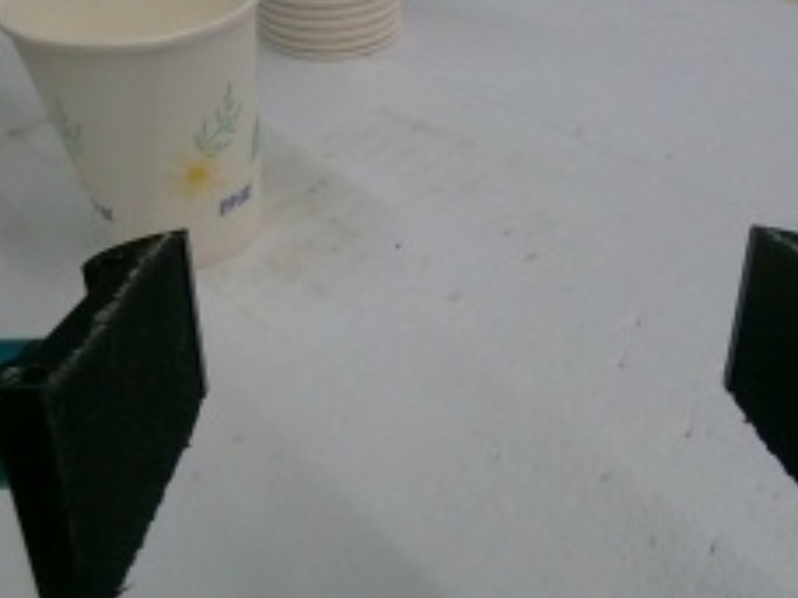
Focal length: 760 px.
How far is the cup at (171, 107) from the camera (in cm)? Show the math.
Real size: about 5.7 cm
Opposite edges: (52, 110), (258, 106)
Size in the image = sqrt((258 - 52)^2 + (110 - 106)^2) = 206 px
Distance = focal length * real size / size in the image = 760 * 5.7 / 206 = 21.0 cm
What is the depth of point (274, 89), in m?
0.343
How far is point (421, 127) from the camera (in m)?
0.316
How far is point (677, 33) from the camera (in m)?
0.383
